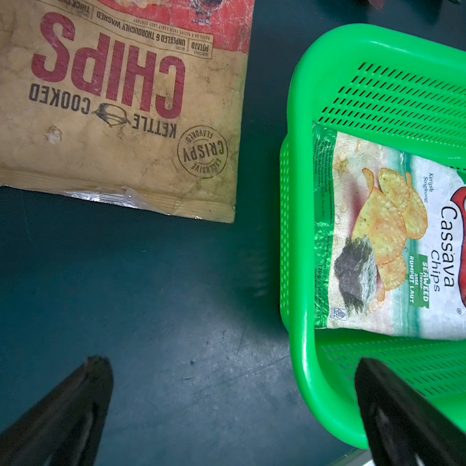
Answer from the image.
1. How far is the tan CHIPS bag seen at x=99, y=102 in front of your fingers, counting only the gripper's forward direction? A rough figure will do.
16 centimeters
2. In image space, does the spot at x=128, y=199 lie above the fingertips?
Yes
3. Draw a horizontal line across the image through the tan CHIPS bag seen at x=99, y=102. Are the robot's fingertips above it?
No
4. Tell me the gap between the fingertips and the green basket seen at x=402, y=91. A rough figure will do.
24 centimeters
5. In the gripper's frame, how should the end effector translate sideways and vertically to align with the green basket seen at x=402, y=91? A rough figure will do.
Right by 14 centimeters and up by 8 centimeters
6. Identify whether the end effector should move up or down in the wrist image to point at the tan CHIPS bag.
Up
